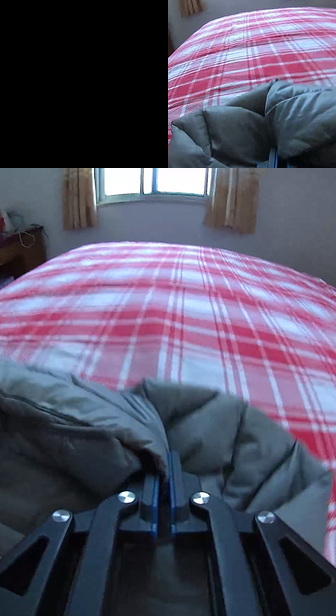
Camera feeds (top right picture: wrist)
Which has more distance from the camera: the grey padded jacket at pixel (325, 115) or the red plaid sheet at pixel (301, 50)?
Looks like the red plaid sheet.

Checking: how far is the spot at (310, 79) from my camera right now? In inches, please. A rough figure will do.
Maybe 7 inches.

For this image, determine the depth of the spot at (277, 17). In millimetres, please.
I'd say 561 millimetres.

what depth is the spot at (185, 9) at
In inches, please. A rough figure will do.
Around 55 inches.

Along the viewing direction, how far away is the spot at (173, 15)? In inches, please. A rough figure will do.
Close to 59 inches.

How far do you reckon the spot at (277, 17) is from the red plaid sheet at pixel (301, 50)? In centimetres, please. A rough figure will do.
Close to 37 centimetres.

